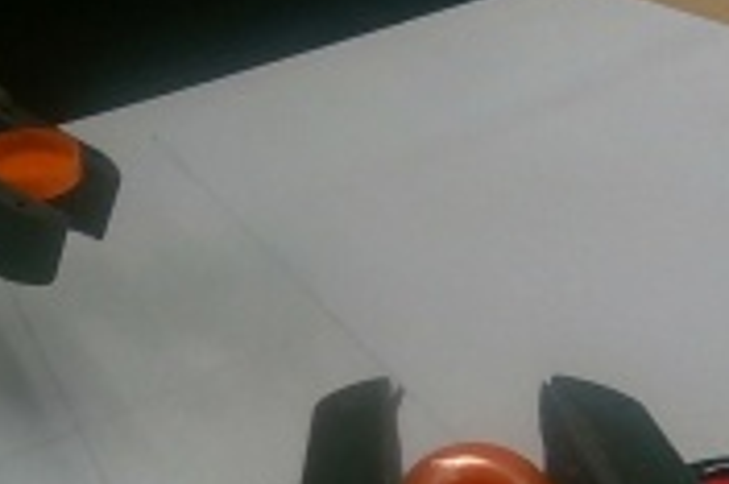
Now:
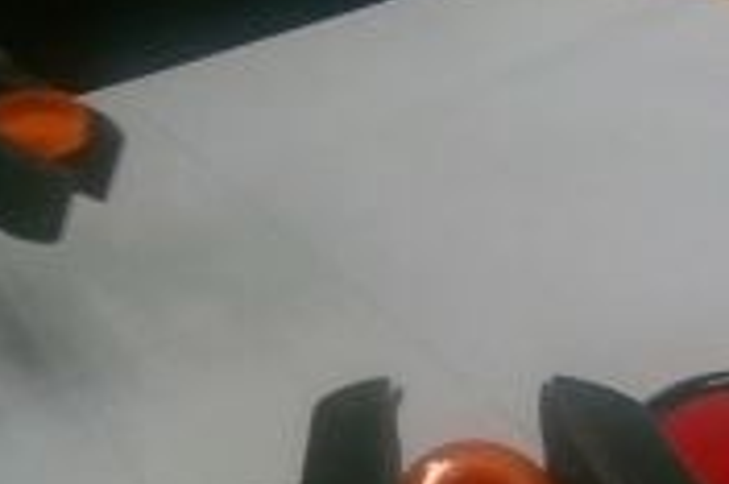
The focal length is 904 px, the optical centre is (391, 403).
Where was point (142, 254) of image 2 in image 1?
[146, 292]
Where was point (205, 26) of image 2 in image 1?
[219, 42]
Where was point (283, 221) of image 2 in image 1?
[288, 261]
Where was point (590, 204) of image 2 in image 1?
[597, 254]
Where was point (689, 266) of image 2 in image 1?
[694, 327]
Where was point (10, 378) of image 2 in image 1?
[8, 422]
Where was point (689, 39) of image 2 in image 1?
[706, 75]
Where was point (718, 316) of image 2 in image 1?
[721, 383]
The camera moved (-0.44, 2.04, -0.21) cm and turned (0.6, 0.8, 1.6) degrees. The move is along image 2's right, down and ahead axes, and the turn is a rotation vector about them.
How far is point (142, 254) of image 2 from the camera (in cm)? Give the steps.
Match in image 1: (146, 292)
Lens distortion: small
Corrected for the turn = (146, 292) rotated by (-0.6, -0.8, -1.6) degrees = (130, 308)
Shift in y = 308 − 254 = 54 px
Pixels from centre = 308 − 403 = -95 px
Depth = (focal length × move down − pixels from centre × move ahead) / shift = (904 × 2.04 − (-95) × (-0.21)) / 54 = (1844.16 − 19.95) / 54 = 1824.21 / 54 = 33.8 cm
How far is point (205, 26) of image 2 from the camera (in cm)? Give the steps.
Match in image 1: (219, 42)
Lens distortion: small
Corrected for the turn = (219, 42) rotated by (-0.6, -0.8, -1.6) degrees = (197, 57)
Shift in y = 57 − 26 = 31 px
Pixels from centre = 57 − 403 = -346 px
Depth = (focal length × move down − pixels from centre × move ahead) / shift = (904 × 2.04 − (-346) × (-0.21)) / 31 = (1844.16 − 72.66) / 31 = 1771.5 / 31 = 57.1 cm
